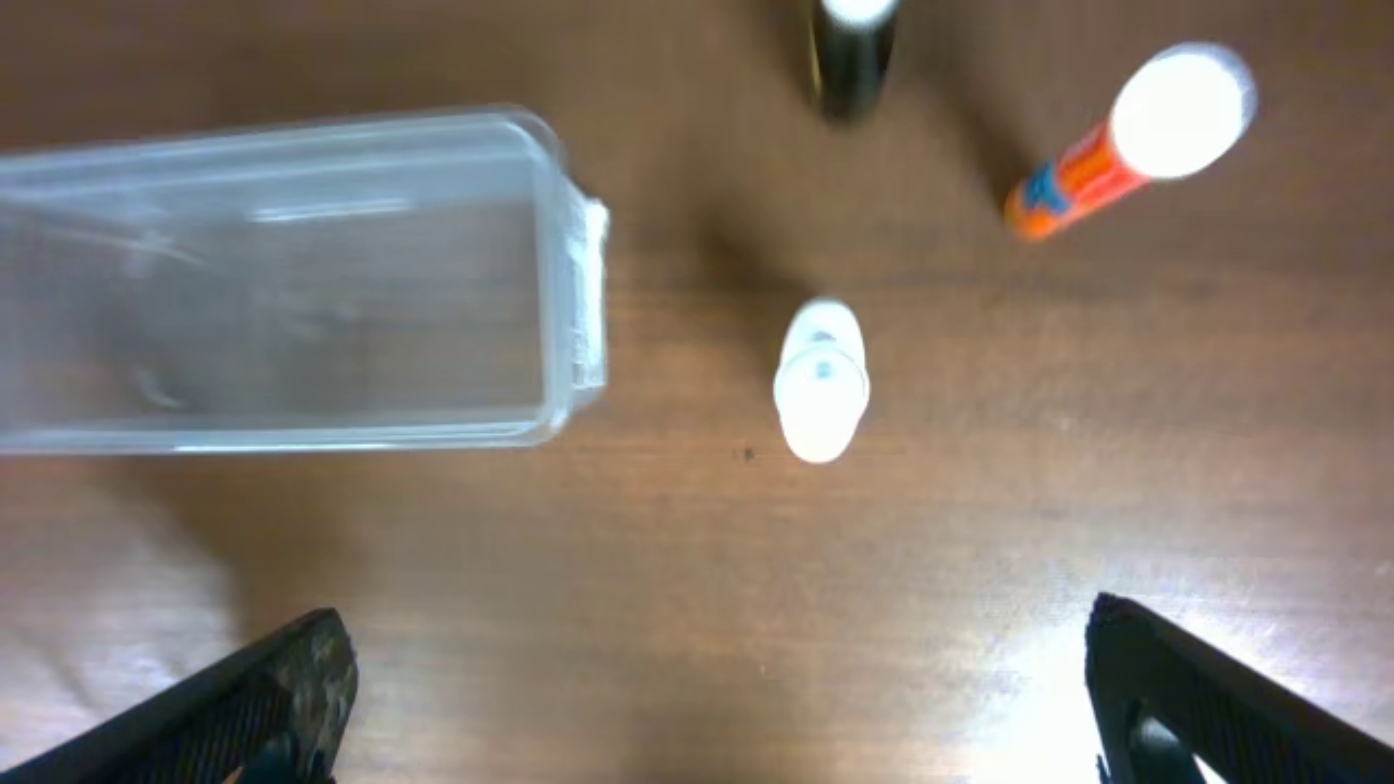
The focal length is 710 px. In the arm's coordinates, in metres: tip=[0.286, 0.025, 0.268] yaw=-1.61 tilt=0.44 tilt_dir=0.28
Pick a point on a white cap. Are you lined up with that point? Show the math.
White cap: at (820, 380)
Going straight down, the gripper lands at: (770, 452)
Offset right in the image ≈ 0.021 m
Offset up in the image ≈ 0.037 m
Image right, in the arm's axes = (cos(yaw), sin(yaw)) = (cos(-1.61), sin(-1.61)) = (-0.039, -0.999)
Image up, in the arm's axes = (-sin(yaw), cos(yaw)) = (0.999, -0.039)
Move = offset right × image right + offset up × image up = 0.021 × (-0.039, -0.999) + 0.037 × (0.999, -0.039) = (0.036, -0.022) m
New position = tip + move = (0.286, 0.025) + (0.036, -0.022) = (0.322, 0.003) m
Length of the move = √(0.036² + (-0.022)²) = 0.042 m
Lined up (within 0.02 m)? 0.042 ≥ 0.02, so no
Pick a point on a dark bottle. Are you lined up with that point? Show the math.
Dark bottle: at (839, 75)
Going straight down, the gripper lands at: (770, 452)
Offset right in the image ≈ 0.030 m
Offset up in the image ≈ 0.167 m
Image right, in the arm's axes = (cos(yaw), sin(yaw)) = (cos(-1.61), sin(-1.61)) = (-0.039, -0.999)
Image up, in the arm's axes = (-sin(yaw), cos(yaw)) = (0.999, -0.039)
Move = offset right × image right + offset up × image up = 0.030 × (-0.039, -0.999) + 0.167 × (0.999, -0.039) = (0.166, -0.036) m
New position = tip + move = (0.286, 0.025) + (0.166, -0.036) = (0.452, -0.011) m
Length of the move = √(0.166² + (-0.036)²) = 0.170 m
Lined up (within 0.02 m)? 0.170 ≥ 0.02, so no
